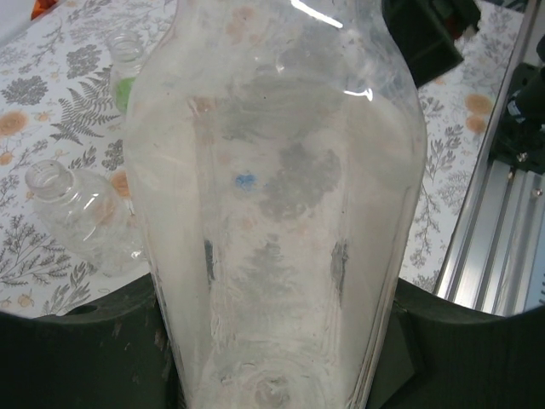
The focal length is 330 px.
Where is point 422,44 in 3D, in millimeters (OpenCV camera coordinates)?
(109, -114, 234)

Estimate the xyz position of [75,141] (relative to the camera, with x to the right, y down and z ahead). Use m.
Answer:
(-0.258, -0.085, 0.440)

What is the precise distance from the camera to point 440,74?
0.810 ft

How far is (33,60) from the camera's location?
0.503 m

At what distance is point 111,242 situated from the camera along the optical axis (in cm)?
30.9

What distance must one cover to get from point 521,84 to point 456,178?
8.11 inches

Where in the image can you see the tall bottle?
(272, 170)

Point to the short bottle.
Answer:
(77, 213)

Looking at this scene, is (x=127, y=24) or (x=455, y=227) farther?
(x=127, y=24)

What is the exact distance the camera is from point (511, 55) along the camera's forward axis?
0.537 metres

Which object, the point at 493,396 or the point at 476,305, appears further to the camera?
the point at 476,305

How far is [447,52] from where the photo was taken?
0.234 meters

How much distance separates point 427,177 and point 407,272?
0.132m

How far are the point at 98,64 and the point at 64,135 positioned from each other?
0.446ft

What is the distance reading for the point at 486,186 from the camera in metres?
0.425

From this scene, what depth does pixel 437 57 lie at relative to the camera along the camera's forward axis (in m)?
0.238

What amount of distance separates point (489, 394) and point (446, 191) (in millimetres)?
422

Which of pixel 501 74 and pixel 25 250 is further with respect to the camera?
pixel 501 74

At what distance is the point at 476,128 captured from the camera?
0.466m
